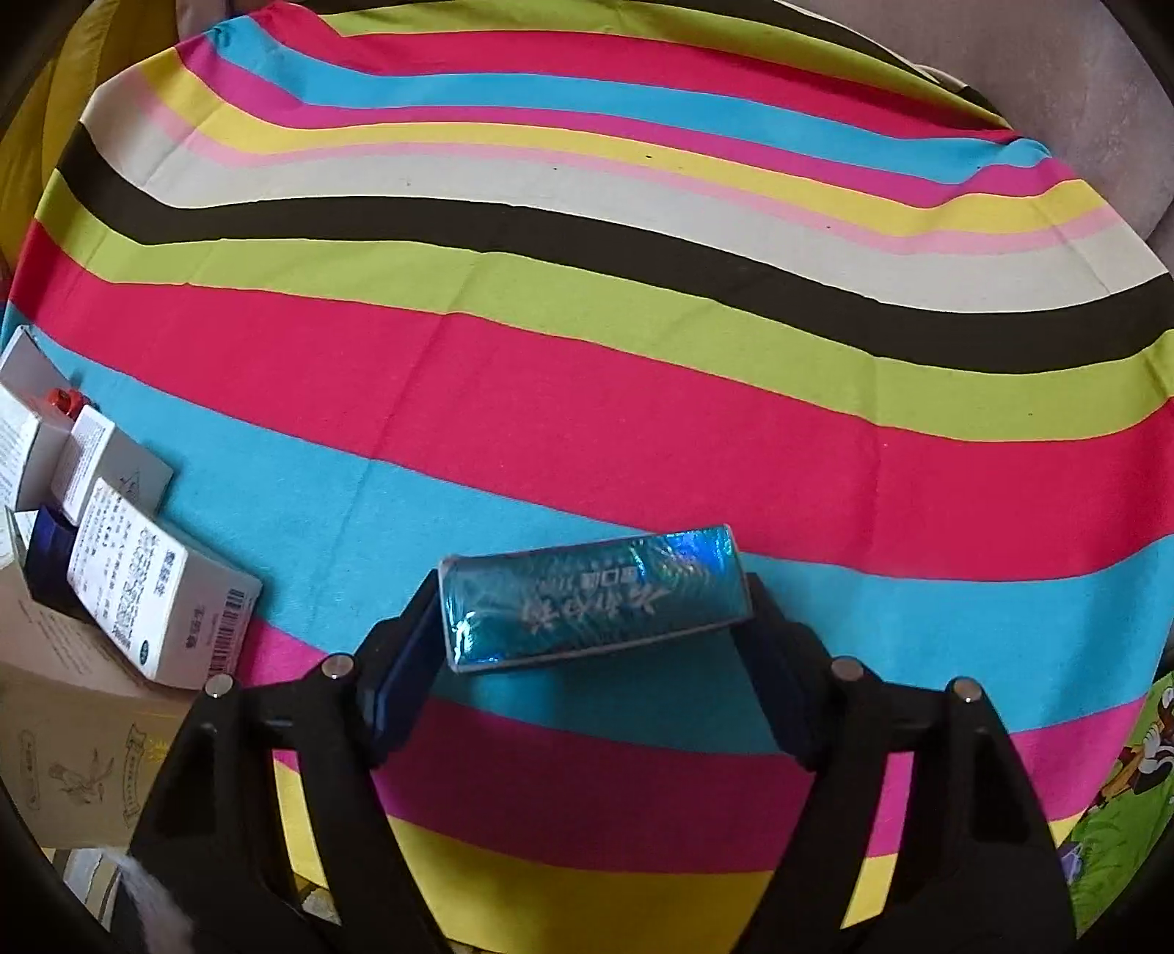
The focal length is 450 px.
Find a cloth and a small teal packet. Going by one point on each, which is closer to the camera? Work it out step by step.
Cloth: pixel (422, 282), depth ≈ 18.9 cm
Small teal packet: pixel (527, 607), depth ≈ 8.6 cm
Comparison: 8.6 < 18.9
Closer: small teal packet
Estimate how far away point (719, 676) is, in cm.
12.5
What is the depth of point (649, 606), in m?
0.09
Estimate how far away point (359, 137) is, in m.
0.27
